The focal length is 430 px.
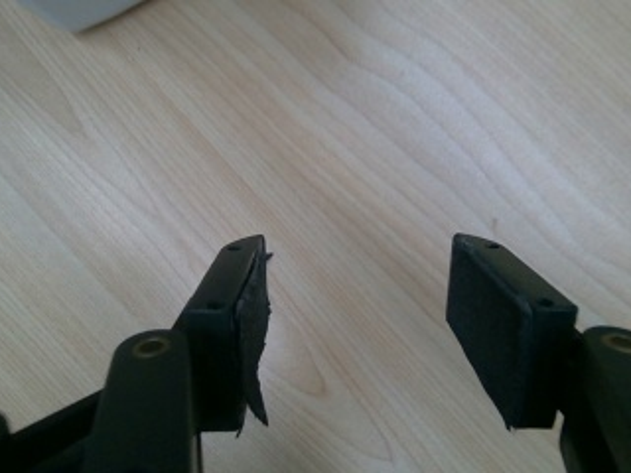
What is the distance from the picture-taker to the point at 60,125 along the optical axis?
18.7 centimetres

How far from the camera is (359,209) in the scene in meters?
0.180

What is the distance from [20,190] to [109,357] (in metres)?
0.082

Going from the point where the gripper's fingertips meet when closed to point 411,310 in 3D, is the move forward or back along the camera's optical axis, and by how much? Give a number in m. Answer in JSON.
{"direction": "forward", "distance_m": 0.066}

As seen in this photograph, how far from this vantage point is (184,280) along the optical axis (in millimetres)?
182

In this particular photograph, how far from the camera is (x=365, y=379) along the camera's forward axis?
17.7 cm

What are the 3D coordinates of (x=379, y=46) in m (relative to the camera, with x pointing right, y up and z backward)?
(0.027, 0.081, -0.182)

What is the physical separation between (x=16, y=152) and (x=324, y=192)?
0.444ft

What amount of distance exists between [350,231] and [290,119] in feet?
0.177

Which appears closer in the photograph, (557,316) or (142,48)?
(557,316)

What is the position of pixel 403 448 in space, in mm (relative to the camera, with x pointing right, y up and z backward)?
(36, -88, -176)

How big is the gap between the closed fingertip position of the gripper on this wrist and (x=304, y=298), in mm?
72

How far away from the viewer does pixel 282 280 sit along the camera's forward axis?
18.0cm

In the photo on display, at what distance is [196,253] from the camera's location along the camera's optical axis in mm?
182

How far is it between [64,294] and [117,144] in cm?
6.8

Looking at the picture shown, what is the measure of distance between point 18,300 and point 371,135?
0.548 ft

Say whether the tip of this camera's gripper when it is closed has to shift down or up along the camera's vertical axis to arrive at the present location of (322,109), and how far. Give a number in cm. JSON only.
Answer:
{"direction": "up", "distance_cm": 6.1}

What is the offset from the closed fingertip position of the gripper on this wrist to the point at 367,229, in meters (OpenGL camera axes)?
(0.011, 0.009, -0.067)

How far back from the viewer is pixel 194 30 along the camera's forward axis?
186 mm

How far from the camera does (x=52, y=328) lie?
0.184 m

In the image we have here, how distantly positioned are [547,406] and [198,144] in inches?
6.25

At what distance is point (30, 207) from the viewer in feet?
0.611

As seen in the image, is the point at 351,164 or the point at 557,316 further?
the point at 351,164

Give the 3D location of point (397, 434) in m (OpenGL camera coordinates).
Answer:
(0.034, -0.082, -0.176)

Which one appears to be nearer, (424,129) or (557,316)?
(557,316)
